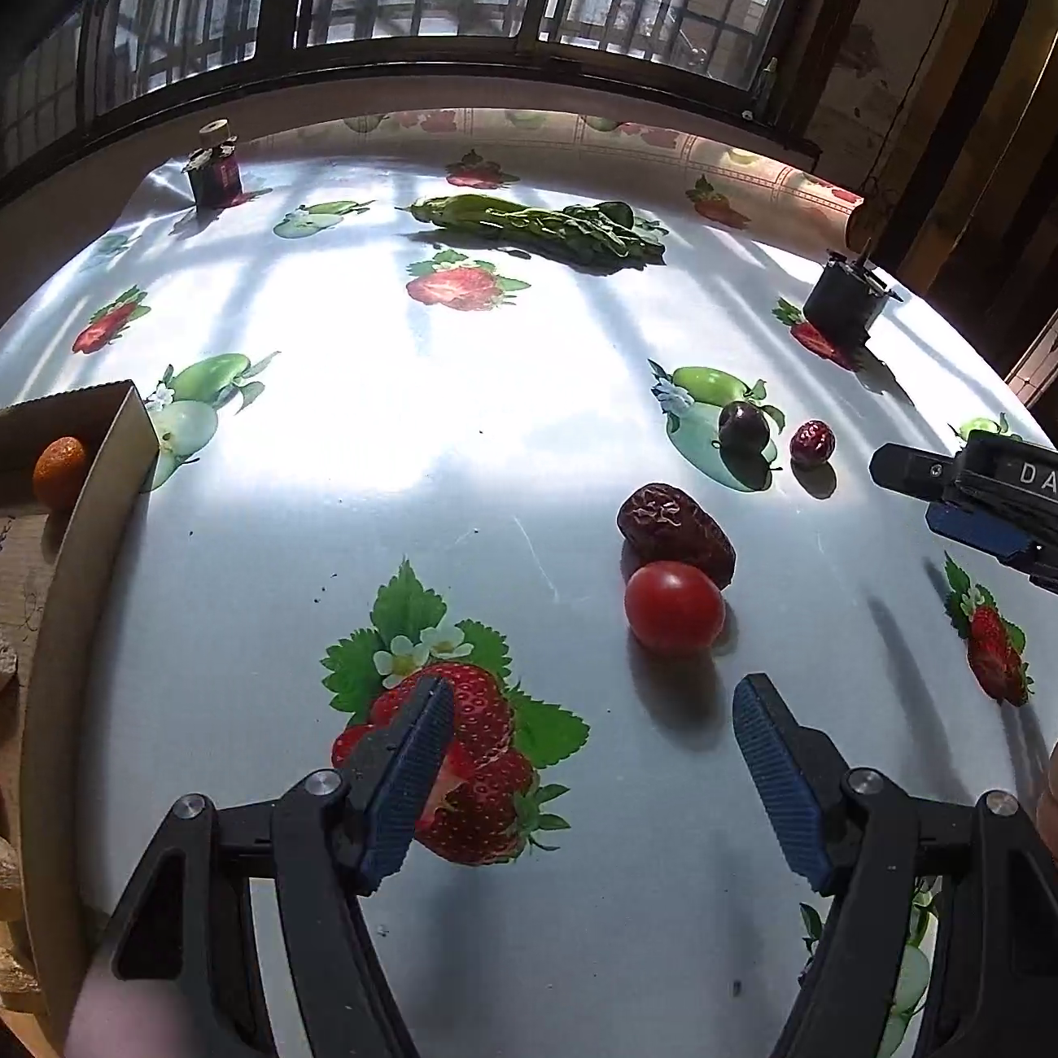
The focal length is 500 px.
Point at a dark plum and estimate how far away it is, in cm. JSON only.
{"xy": [741, 423], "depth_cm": 21.5}
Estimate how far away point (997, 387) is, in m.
0.326
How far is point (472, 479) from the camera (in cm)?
18.3
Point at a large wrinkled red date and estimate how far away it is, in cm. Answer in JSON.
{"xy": [674, 522], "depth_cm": 16.4}
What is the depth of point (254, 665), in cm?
12.7
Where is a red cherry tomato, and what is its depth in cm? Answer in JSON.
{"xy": [674, 606], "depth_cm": 14.6}
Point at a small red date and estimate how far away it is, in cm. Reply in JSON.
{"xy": [811, 441], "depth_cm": 22.3}
